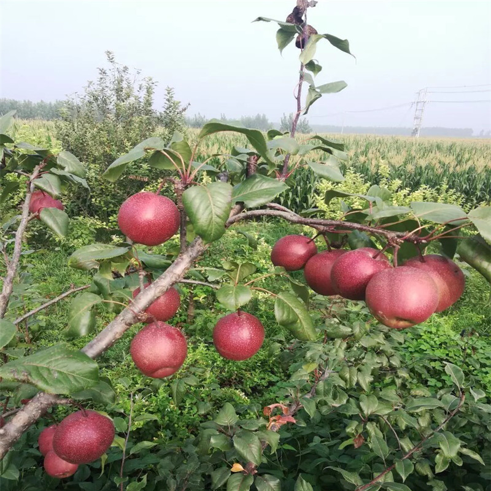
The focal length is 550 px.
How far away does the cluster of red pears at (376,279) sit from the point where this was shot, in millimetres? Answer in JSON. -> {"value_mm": 611}
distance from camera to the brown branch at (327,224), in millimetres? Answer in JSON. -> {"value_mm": 659}
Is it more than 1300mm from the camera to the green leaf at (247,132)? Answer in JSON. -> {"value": false}
